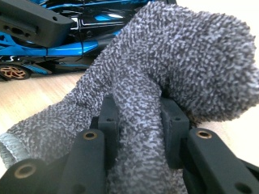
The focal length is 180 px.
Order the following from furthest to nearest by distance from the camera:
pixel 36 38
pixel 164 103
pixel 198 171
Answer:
pixel 36 38 → pixel 164 103 → pixel 198 171

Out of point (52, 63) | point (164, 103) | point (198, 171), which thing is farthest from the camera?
point (52, 63)

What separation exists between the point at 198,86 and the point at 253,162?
76mm

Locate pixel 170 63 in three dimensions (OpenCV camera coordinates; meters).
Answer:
(0.017, -0.014, 0.074)

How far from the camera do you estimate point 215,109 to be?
68 mm

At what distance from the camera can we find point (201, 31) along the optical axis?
68 millimetres

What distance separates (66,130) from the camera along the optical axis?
0.281 ft

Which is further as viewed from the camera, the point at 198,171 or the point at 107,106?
the point at 107,106

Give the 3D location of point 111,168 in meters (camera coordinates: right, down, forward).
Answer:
(-0.007, 0.027, 0.066)

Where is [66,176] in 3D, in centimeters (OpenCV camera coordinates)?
(-1.7, 2.2, 4.7)

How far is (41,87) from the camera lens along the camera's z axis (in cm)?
13.4

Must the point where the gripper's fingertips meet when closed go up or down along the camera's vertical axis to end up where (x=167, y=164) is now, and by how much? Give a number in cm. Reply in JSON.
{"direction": "down", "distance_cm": 1.8}

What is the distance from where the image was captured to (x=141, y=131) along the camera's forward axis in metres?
0.07

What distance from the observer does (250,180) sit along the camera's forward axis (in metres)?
0.05

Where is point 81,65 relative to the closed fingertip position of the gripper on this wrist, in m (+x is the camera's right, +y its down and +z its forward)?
(-0.038, -0.030, 0.015)

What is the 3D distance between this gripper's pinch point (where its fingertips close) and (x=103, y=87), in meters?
0.03

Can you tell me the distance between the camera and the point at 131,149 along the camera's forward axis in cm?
6.5

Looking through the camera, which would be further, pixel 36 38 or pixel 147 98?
pixel 36 38

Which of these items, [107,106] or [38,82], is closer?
[107,106]

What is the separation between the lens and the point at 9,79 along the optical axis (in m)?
0.14

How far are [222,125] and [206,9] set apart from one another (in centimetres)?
10.3

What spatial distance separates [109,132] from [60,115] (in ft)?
0.12

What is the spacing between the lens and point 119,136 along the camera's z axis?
2.79 inches

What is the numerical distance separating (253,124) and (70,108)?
0.12 m

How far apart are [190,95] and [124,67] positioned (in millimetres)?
33

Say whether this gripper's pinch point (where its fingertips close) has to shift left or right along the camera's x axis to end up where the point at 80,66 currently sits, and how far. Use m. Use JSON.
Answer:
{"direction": "left", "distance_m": 0.040}

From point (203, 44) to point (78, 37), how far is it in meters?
0.08
